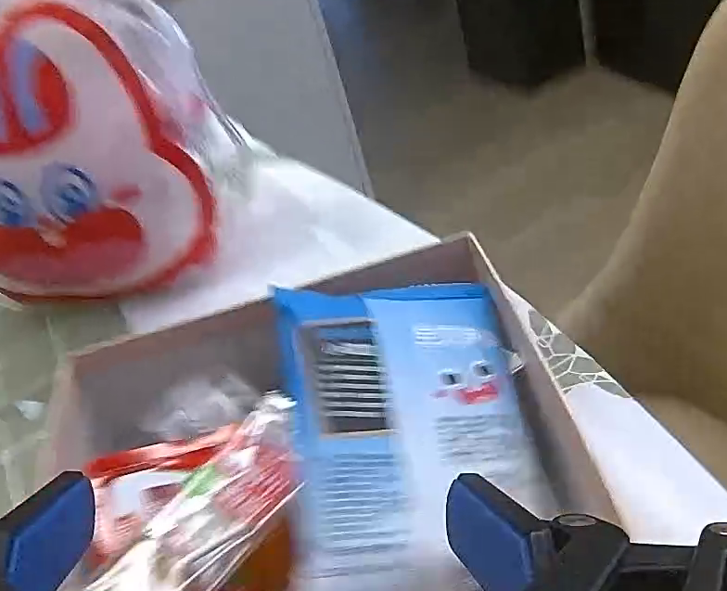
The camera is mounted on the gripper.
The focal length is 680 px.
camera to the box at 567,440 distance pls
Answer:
approx. 8.8 inches
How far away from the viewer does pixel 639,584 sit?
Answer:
approx. 3.3 inches
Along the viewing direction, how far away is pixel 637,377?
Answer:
approx. 26.0 inches
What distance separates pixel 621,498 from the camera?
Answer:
approx. 10.1 inches
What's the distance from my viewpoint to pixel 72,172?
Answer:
approx. 14.8 inches
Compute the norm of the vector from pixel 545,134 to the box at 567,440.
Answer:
approx. 75.8 inches
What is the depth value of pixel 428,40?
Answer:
approx. 106.5 inches
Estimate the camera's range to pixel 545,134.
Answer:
approx. 79.1 inches
